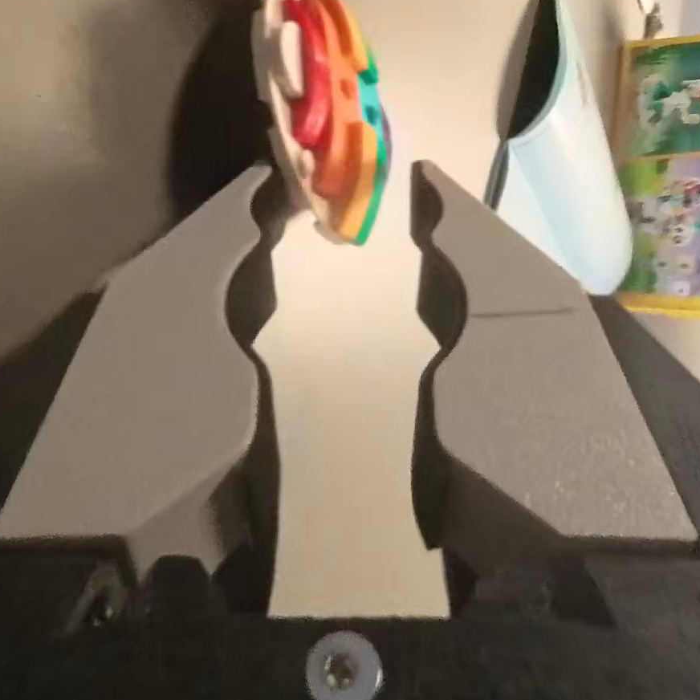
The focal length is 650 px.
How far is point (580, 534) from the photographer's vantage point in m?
0.07

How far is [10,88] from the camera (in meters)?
0.10

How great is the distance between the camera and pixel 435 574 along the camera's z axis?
0.26 metres

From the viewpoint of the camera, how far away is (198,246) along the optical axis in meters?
0.10

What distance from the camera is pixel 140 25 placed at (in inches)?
4.43

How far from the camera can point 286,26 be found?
11.5cm

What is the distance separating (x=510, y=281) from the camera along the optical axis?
0.10 meters
